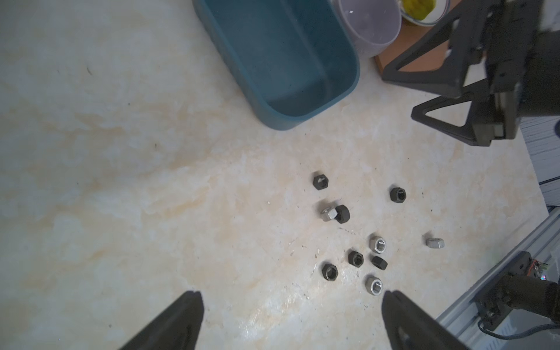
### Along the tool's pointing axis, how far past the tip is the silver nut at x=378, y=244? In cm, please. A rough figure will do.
around 19 centimeters

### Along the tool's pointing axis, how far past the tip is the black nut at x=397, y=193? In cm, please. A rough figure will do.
around 23 centimeters

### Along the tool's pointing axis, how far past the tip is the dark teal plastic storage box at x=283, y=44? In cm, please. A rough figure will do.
around 31 centimeters

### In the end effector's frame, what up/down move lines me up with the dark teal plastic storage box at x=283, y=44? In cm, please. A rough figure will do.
13 centimeters up

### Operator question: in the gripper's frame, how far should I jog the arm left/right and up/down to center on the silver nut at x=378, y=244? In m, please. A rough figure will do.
0.15 meters right and 0.14 meters down

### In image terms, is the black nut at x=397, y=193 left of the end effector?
nope

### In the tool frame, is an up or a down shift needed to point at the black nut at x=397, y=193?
down

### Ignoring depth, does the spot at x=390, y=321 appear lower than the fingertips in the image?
yep

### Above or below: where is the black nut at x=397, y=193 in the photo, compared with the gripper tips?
above

